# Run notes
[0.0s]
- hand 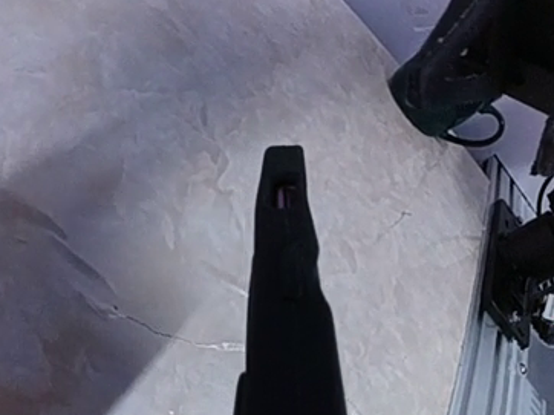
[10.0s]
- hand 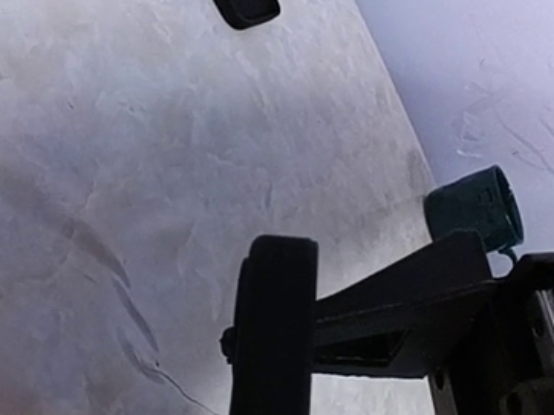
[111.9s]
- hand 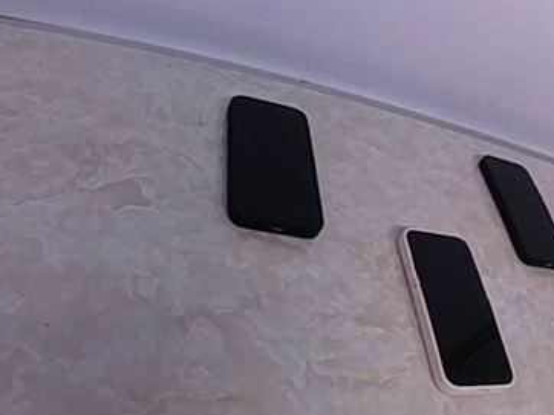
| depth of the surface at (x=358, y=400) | 34.0 cm |
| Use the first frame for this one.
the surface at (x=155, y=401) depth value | 20.1 cm |
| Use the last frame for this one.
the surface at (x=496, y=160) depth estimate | 59.3 cm |
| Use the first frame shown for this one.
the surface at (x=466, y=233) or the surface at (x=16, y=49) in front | the surface at (x=16, y=49) |
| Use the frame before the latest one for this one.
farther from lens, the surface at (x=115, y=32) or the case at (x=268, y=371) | the surface at (x=115, y=32) |
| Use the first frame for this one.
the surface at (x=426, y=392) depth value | 32.2 cm |
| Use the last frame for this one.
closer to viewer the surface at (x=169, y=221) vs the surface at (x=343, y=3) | the surface at (x=169, y=221) |
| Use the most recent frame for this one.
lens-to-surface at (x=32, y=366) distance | 27.7 cm |
